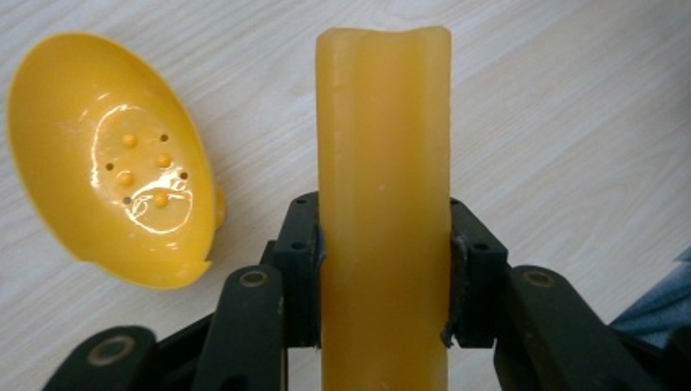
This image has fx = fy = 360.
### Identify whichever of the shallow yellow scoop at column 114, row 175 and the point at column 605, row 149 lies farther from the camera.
The point at column 605, row 149

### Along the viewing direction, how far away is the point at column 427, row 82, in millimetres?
81 mm

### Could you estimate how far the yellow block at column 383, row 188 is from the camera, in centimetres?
8.2 cm

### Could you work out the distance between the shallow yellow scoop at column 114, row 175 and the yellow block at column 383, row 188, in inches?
6.4 in

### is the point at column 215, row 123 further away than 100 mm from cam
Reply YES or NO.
YES

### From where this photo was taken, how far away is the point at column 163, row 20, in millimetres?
223 mm

